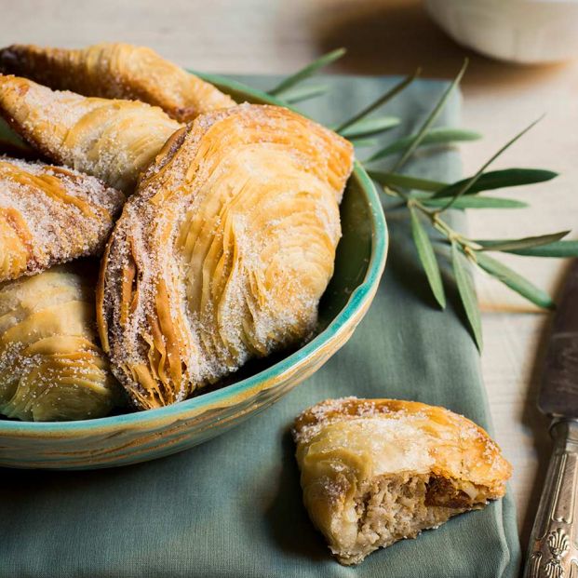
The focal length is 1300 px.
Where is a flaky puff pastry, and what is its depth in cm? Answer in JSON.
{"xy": [222, 249], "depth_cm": 43.1}
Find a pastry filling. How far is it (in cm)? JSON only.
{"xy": [406, 509], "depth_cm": 44.0}
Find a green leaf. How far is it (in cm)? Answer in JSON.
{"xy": [496, 181], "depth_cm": 53.9}
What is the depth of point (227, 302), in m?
0.433
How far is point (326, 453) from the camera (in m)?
0.445
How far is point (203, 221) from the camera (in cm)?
43.3
